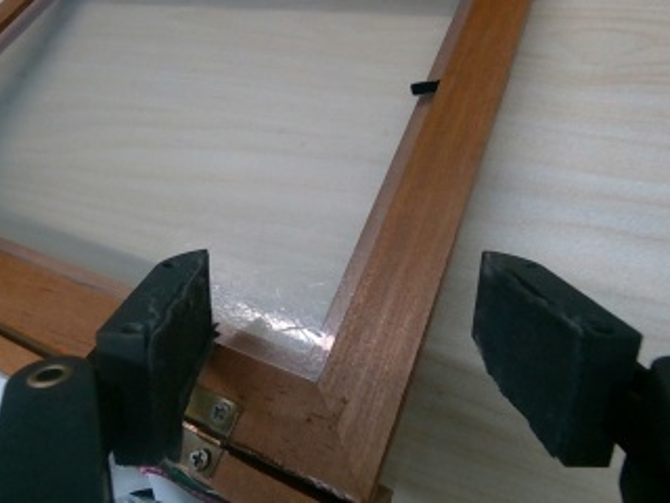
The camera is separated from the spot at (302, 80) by 18.9 cm.
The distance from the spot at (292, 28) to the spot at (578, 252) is 14.9 cm.
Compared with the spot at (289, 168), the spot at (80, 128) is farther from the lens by 3.8 cm.
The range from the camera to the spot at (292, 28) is 20.1 cm.
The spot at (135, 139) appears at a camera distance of 20.0 cm.
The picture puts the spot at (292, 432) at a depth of 9.1 cm.
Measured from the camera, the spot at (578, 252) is 14.0 cm away.
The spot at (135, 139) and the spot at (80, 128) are 3.6 cm apart.
